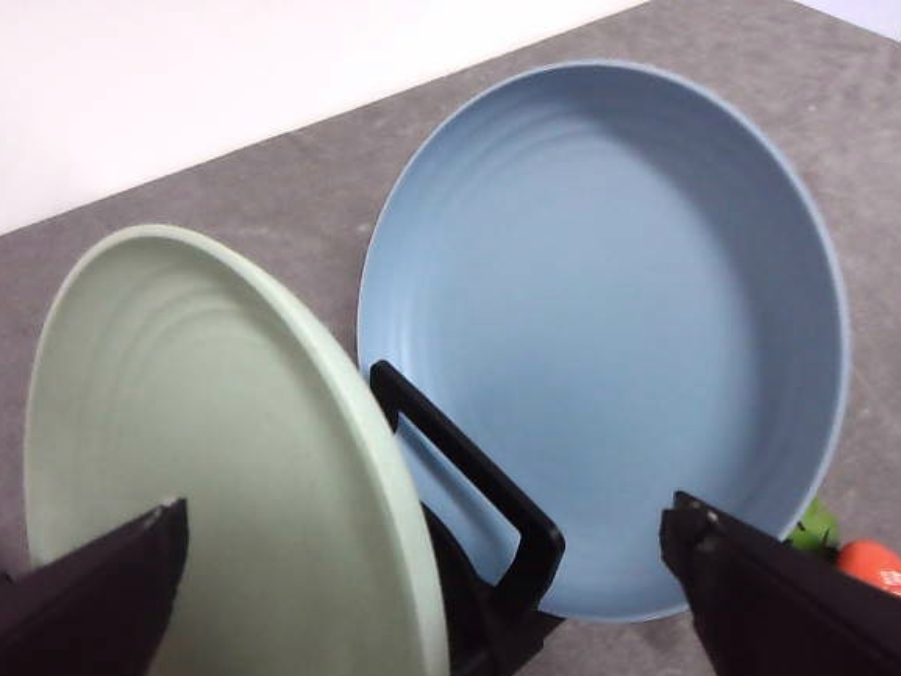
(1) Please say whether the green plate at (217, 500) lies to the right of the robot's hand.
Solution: no
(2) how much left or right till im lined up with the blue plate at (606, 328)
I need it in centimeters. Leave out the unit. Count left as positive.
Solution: -6.6
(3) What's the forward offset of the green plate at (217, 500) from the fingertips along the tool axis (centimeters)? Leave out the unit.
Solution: 6.5
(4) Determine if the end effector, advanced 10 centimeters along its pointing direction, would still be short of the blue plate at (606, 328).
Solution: yes
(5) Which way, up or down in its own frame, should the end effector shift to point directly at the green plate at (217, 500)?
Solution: down
